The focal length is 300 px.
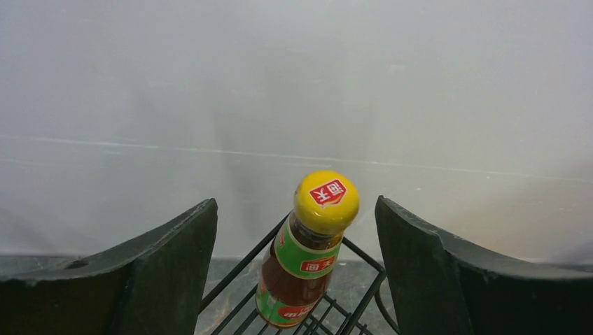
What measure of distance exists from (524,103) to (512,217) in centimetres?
22.1

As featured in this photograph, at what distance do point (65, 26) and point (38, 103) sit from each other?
0.078 metres

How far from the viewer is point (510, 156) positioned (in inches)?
12.07

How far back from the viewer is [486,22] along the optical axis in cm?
19.9

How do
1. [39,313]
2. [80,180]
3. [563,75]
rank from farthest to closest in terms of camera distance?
[80,180], [563,75], [39,313]

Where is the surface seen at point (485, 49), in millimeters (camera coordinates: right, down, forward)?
(136, -85, 214)

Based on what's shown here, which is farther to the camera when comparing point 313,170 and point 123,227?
point 123,227

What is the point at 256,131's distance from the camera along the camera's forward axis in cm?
26.4

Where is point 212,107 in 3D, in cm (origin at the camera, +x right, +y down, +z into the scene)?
(-6.7, -4.8, 24.2)

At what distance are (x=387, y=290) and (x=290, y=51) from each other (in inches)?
15.67

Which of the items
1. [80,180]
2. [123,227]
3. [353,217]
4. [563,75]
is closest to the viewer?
[353,217]

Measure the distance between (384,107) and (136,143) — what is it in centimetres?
21.7

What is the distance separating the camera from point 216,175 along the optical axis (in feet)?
1.013

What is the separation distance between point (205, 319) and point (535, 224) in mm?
484

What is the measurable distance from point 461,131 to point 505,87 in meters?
0.050

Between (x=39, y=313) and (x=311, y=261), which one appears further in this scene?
(x=311, y=261)

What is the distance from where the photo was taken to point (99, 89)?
0.735 feet

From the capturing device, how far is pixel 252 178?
0.314 m

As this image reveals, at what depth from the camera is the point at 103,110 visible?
0.238 metres

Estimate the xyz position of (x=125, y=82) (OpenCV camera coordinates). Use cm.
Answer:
(-12.5, -6.2, 22.0)

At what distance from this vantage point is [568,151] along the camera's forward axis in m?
0.304

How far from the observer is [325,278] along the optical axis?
0.193 m

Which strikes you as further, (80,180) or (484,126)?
(80,180)
